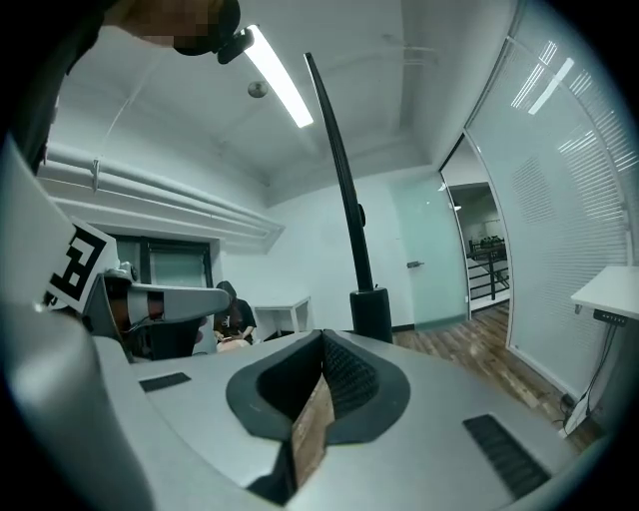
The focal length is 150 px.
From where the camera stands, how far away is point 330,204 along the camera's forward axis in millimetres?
2502

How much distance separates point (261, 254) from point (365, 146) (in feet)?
9.341

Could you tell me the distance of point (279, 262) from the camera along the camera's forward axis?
9.205ft

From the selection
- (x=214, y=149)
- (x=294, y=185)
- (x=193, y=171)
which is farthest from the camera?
(x=294, y=185)

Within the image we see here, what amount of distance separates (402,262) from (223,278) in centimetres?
260.7

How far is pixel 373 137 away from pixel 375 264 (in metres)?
2.386

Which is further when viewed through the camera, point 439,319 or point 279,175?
point 279,175

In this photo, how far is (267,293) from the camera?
2721 millimetres

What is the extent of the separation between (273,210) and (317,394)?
304.3cm

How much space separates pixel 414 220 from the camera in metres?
2.026

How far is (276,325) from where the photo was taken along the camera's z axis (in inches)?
109.94

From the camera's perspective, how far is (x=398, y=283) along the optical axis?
209.2cm

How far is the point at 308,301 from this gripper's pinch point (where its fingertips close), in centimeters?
260.5

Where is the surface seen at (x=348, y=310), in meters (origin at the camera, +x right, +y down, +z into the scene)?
(0.462, 0.912, 2.374)

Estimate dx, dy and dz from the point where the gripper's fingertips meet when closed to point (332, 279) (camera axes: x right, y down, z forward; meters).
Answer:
(0.207, 0.351, 2.351)

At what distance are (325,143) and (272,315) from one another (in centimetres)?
353.4

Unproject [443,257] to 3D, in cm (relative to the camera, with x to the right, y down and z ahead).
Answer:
(181.3, 3.6, 186.3)

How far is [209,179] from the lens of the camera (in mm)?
1770

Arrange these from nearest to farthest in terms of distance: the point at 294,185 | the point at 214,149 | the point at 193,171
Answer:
the point at 193,171 → the point at 214,149 → the point at 294,185

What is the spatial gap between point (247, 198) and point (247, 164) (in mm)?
724

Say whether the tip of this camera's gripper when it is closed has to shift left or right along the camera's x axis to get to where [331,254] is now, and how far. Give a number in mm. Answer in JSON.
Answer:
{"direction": "right", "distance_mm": 191}

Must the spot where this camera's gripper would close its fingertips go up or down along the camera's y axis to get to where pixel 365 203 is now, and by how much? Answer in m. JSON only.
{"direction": "up", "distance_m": 0.898}

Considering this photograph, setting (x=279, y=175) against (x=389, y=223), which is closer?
(x=389, y=223)

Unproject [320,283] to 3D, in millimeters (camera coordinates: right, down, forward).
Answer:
(3, 483, 2526)

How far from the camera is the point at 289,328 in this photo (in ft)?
8.972

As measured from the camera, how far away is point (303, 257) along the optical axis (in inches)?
104.06
